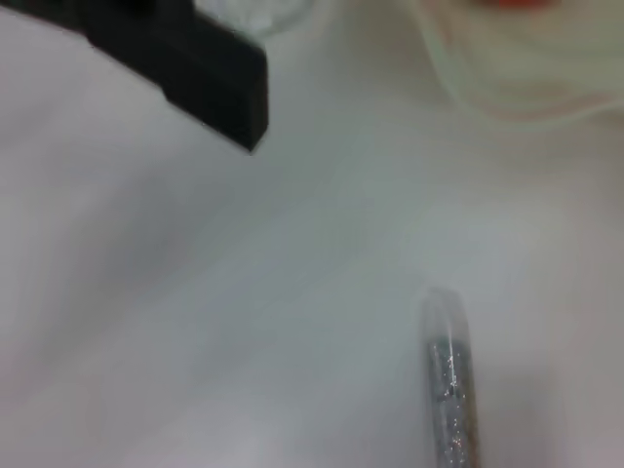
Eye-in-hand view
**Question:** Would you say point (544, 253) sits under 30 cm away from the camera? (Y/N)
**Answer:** Y

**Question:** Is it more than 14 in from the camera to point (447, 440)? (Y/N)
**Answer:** N

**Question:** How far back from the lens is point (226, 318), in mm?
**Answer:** approx. 217 mm

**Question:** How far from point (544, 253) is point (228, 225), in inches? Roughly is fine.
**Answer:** approx. 5 in

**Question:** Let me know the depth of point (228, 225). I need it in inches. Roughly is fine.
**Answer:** approx. 9 in

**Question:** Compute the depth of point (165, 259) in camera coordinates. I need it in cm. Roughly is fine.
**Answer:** approx. 23 cm

